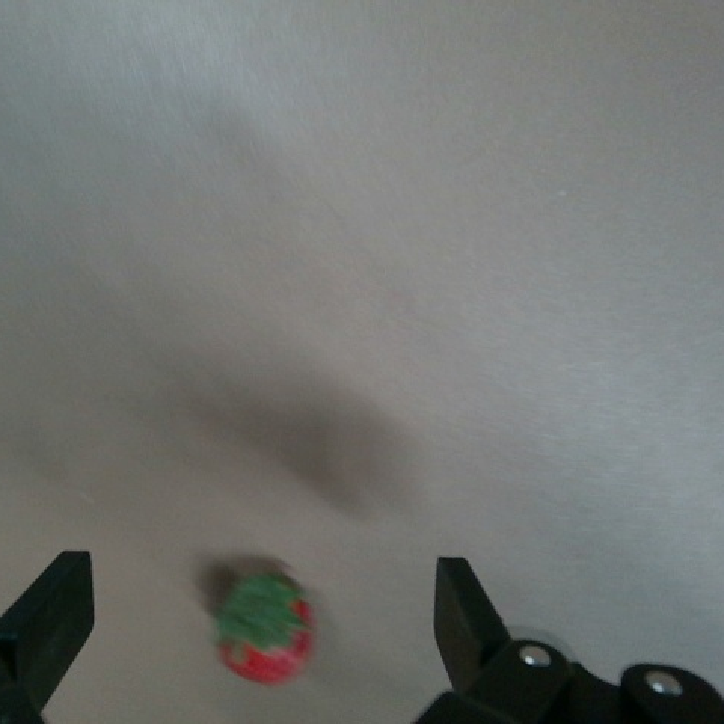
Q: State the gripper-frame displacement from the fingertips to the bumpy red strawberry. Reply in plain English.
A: Go 2 mm left, 21 mm down and 22 mm forward.
